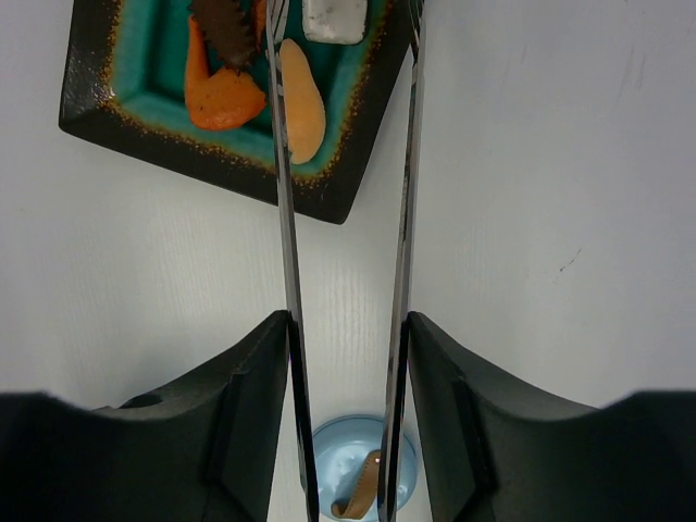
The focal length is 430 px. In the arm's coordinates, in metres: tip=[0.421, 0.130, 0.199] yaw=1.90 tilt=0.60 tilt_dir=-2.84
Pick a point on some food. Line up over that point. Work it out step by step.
Food: at (306, 114)
Going straight down, the gripper lands at: (345, 226)
Error right in the picture ≈ -0.025 m
Error up in the picture ≈ 0.081 m
Picture right, in the arm's axes = (cos(yaw), sin(yaw)) = (cos(1.90), sin(1.90)) = (-0.323, 0.946)
Picture up, in the arm's axes = (-sin(yaw), cos(yaw)) = (-0.946, -0.323)
Move = error right × picture right + error up × picture up = -0.025 × (-0.323, 0.946) + 0.081 × (-0.946, -0.323) = (-0.069, -0.050) m
Target = tip + move = (0.421, 0.130) + (-0.069, -0.050) = (0.352, 0.080) m
Length of the move = √((-0.069)² + (-0.050)²) = 0.085 m
Lined up already (within 0.02 m)? 0.085 ≥ 0.02, so no
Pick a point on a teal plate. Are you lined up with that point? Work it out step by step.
Teal plate: at (122, 100)
Going straight down, the gripper lands at: (345, 226)
Error right in the picture ≈ -0.149 m
Error up in the picture ≈ 0.092 m
Picture right, in the arm's axes = (cos(yaw), sin(yaw)) = (cos(1.90), sin(1.90)) = (-0.323, 0.946)
Picture up, in the arm's axes = (-sin(yaw), cos(yaw)) = (-0.946, -0.323)
Move = error right × picture right + error up × picture up = -0.149 × (-0.323, 0.946) + 0.092 × (-0.946, -0.323) = (-0.039, -0.171) m
Target = tip + move = (0.421, 0.130) + (-0.039, -0.171) = (0.382, -0.041) m
Length of the move = √((-0.039)² + (-0.171)²) = 0.175 m
Lined up (within 0.02 m)? 0.175 ≥ 0.02, so no
